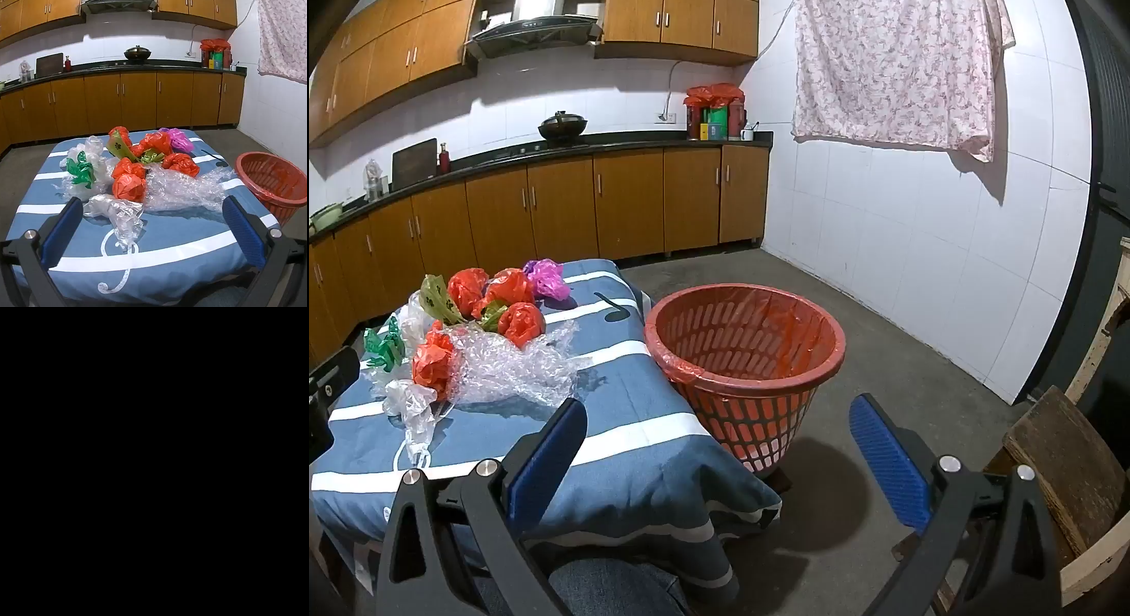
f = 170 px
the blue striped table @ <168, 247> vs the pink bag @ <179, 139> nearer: The blue striped table
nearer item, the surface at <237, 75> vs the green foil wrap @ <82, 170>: The green foil wrap @ <82, 170>
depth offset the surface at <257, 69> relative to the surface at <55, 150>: 98.0 cm
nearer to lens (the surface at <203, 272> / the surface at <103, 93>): The surface at <203, 272>
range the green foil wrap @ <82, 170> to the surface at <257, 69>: 209.8 cm
